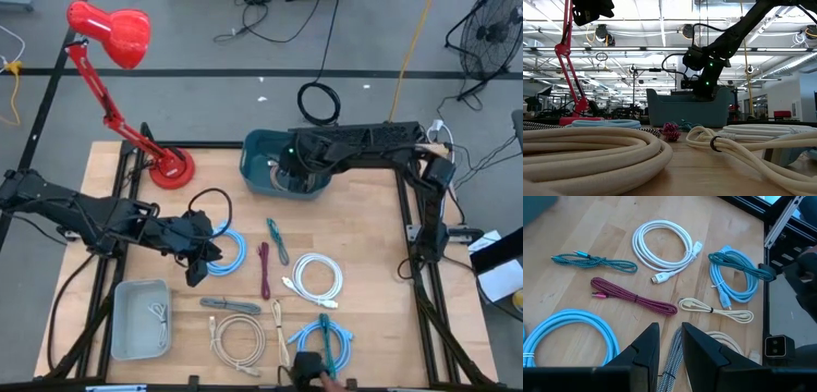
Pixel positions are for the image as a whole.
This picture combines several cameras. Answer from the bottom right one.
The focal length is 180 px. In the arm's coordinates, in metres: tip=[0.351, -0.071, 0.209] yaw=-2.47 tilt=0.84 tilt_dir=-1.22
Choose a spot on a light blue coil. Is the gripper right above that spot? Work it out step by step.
Light blue coil: pixel (565, 333)
Going straight down, the gripper lands at: (616, 360)
Offset right in the picture ≈ -0.083 m
Offset up in the picture ≈ 0.038 m
Picture right, in the arm's axes = (cos(yaw), sin(yaw)) = (cos(-2.47), sin(-2.47)) = (-0.783, -0.622)
Picture up, in the arm's axes = (-sin(yaw), cos(yaw)) = (0.622, -0.783)
Move = offset right × picture right + offset up × picture up = -0.083 × (-0.783, -0.622) + 0.038 × (0.622, -0.783) = (0.089, 0.022) m
Goal = tip + move = (0.351, -0.071) + (0.089, 0.022) = (0.440, -0.049) m
Length of the move = √(0.089² + 0.022²) = 0.092 m
Lined up (within 0.02 m)? 0.092 ≥ 0.02, so no
